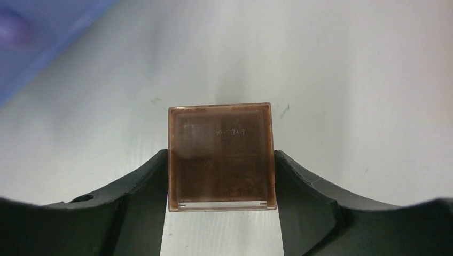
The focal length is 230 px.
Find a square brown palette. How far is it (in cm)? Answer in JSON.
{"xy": [220, 143], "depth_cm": 14.8}
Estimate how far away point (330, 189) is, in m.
0.09
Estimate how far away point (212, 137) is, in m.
0.15
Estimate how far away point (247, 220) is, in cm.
23.2
